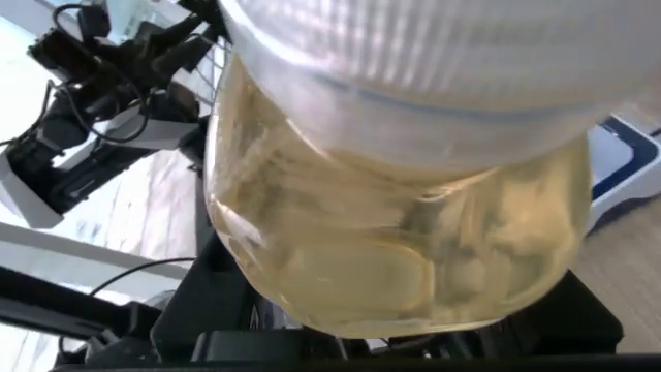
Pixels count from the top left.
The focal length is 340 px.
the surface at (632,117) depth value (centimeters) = 35.4
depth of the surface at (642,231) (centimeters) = 31.4
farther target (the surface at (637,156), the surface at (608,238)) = surface at (608,238)
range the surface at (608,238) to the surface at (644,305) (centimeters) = 6.4
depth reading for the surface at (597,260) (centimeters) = 32.7
